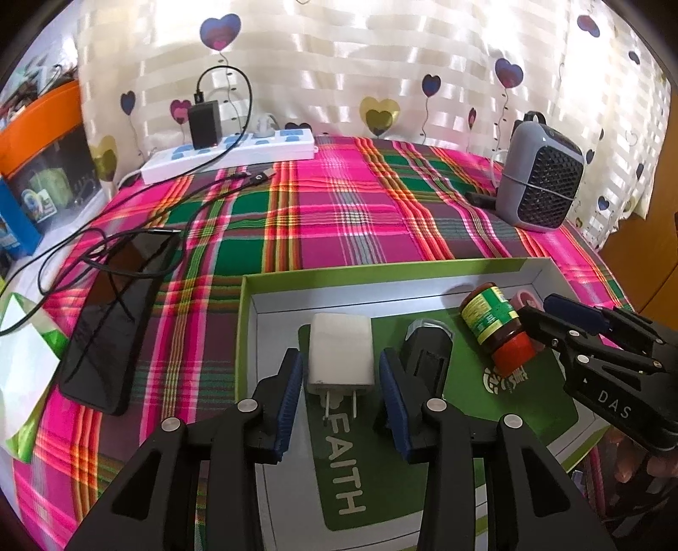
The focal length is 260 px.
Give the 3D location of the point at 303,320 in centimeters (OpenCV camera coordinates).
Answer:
(-2.1, 2.0, 15.6)

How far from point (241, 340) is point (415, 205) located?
22.2 centimetres

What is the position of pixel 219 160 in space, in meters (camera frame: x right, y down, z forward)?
(-0.157, -0.168, 0.289)

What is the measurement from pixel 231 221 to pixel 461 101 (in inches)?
17.54

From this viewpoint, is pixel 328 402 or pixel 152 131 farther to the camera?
pixel 152 131

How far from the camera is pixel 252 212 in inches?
9.01

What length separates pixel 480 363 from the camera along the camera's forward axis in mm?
143

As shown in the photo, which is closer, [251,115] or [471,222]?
[471,222]

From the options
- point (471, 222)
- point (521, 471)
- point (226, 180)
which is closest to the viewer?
point (521, 471)

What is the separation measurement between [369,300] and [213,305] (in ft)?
0.334

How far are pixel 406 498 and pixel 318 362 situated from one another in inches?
3.27

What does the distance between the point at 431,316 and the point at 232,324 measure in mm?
128

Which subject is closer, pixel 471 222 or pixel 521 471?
pixel 521 471

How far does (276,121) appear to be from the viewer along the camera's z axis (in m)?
0.357

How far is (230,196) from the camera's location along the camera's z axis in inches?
9.75

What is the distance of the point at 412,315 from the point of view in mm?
164

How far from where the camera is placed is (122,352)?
12.1 centimetres

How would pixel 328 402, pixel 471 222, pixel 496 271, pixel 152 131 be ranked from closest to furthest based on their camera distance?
pixel 328 402 → pixel 496 271 → pixel 471 222 → pixel 152 131

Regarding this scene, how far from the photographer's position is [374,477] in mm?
100

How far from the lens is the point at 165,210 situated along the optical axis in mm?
229

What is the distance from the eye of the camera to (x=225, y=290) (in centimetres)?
16.8

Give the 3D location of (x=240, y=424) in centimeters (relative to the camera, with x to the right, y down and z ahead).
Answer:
(-2.9, 4.1, 6.7)

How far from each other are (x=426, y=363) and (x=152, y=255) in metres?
0.213
